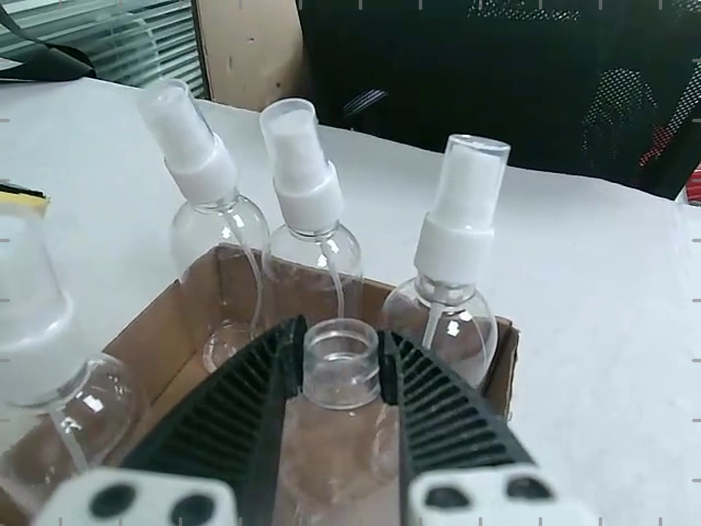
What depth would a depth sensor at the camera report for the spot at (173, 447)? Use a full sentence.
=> The camera is separated from the spot at (173, 447) by 8.5 centimeters.
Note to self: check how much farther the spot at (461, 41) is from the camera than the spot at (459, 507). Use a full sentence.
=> The range offset of the spot at (461, 41) beyond the spot at (459, 507) is 47.3 centimeters.
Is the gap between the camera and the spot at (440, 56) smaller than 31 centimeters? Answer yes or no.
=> no
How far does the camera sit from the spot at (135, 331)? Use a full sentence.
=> The spot at (135, 331) sits 22.3 centimeters from the camera.
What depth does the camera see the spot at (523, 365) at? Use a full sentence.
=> In this image, the depth of the spot at (523, 365) is roughly 28.7 centimeters.
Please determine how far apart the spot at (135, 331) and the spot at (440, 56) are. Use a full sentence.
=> Measured in 3D, the distance from the spot at (135, 331) to the spot at (440, 56) is 47.4 centimeters.
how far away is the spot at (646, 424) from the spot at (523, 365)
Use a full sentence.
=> The segment joining the spot at (523, 365) and the spot at (646, 424) has a length of 6.7 centimeters.
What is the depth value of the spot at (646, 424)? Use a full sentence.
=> By my estimate, the spot at (646, 424) is 26.0 centimeters from the camera.
